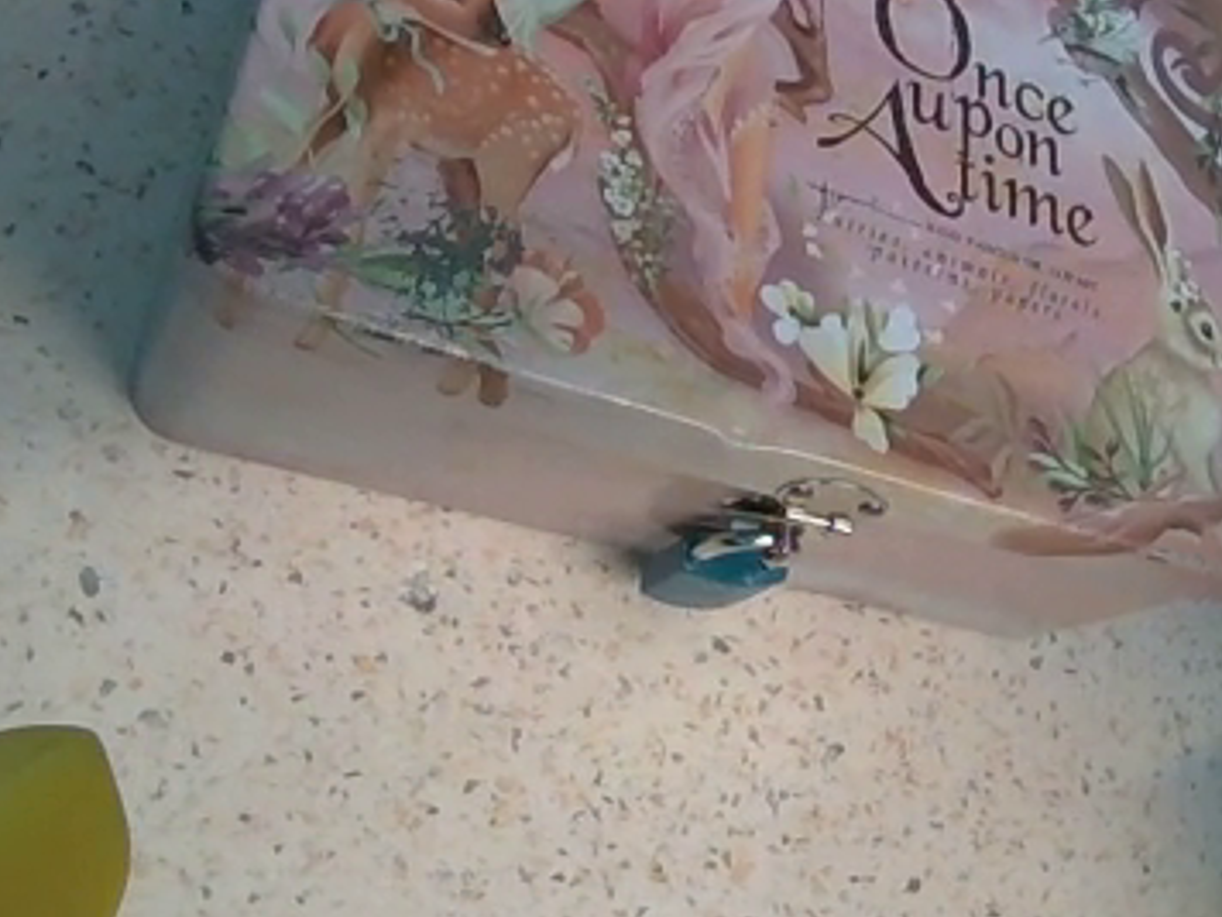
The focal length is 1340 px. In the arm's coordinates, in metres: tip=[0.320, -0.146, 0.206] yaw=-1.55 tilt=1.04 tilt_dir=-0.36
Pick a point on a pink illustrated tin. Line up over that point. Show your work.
Pink illustrated tin: pixel (712, 132)
Where the gripper would land: (216, 896)
Gap right in the image ≈ 0.051 m
Gap up in the image ≈ 0.133 m
Image right, in the arm's axes = (cos(yaw), sin(yaw)) = (cos(-1.55), sin(-1.55)) = (0.021, -1.000)
Image up, in the arm's axes = (-sin(yaw), cos(yaw)) = (1.000, 0.021)
Move = gap right × image right + gap up × image up = 0.051 × (0.021, -1.000) + 0.133 × (1.000, 0.021) = (0.134, -0.048) m
New position = tip + move = (0.320, -0.146) + (0.134, -0.048) = (0.454, -0.194) m
Length of the move = √(0.134² + (-0.048)²) = 0.142 m
Lined up before moving (within 0.02 m)? 0.142 ≥ 0.02, so no
